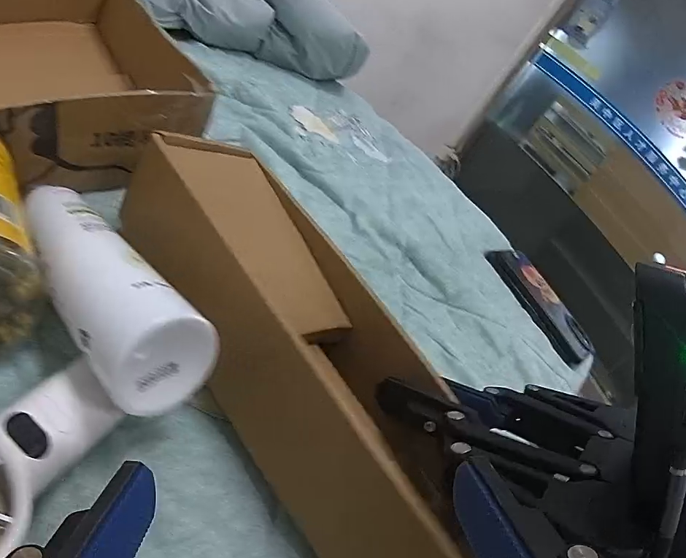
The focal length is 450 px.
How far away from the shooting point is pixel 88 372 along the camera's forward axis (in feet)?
0.51

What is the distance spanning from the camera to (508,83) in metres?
2.51

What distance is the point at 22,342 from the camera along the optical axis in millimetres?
168

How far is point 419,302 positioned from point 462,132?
264.8 cm

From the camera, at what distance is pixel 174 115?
10.34 inches

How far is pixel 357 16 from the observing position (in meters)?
1.52

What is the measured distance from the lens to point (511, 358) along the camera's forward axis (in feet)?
1.22

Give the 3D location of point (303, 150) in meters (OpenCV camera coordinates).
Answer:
(-0.037, -0.129, 0.434)

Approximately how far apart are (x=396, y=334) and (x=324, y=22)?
588 mm

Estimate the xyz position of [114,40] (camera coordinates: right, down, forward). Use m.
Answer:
(-0.229, -0.261, 0.382)

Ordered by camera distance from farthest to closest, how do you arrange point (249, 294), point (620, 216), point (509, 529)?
1. point (620, 216)
2. point (249, 294)
3. point (509, 529)

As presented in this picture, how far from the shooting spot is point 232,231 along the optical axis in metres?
0.22

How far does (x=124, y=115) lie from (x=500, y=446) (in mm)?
263

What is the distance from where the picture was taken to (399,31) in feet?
5.61

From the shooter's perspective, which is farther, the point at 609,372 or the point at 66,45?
the point at 609,372

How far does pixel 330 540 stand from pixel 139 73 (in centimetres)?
39.5

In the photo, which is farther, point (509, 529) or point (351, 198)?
point (351, 198)
